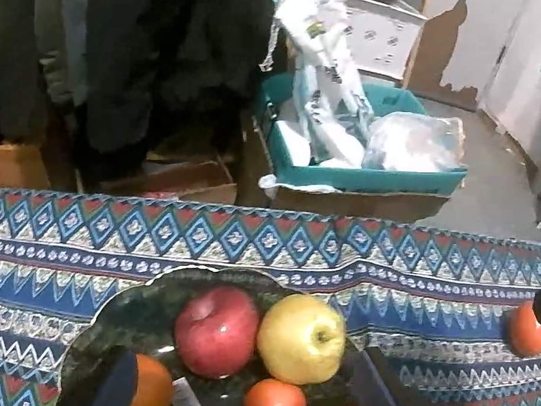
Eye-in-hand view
Which half of the photo, left or right, would you crop off to keep the part of the dark green plate at x=139, y=299? Answer: right
If the dark green plate at x=139, y=299 were pushed directly toward the centre of the photo, which way would it move in the image, left or right? Answer: right
